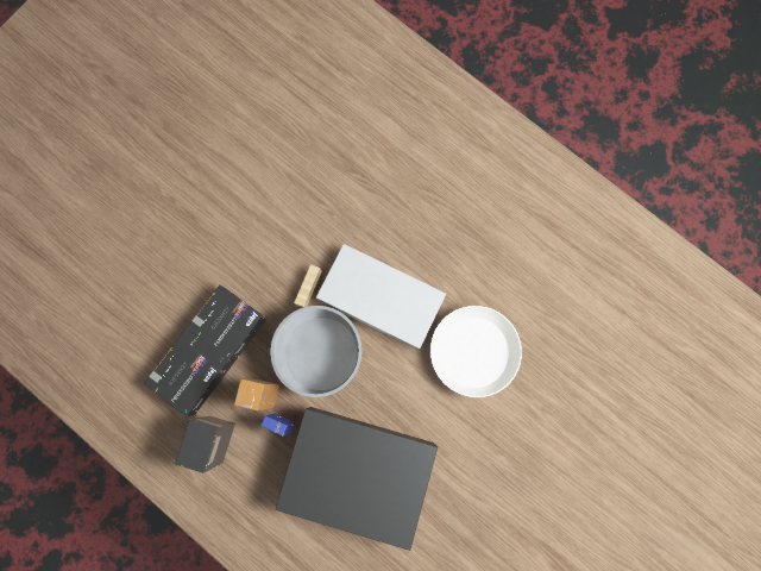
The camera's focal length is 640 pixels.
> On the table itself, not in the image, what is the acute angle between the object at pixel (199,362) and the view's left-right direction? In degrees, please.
about 54 deg
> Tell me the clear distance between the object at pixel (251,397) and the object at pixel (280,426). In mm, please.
about 8 millimetres
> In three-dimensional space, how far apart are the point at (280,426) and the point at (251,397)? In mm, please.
about 67 millimetres
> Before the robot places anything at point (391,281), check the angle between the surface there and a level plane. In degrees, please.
about 0 deg
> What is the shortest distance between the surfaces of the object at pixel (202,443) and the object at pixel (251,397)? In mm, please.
about 37 millimetres
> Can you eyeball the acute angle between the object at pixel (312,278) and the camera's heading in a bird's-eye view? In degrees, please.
about 22 deg
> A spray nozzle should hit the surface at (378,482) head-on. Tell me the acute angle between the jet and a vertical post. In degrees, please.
about 0 deg
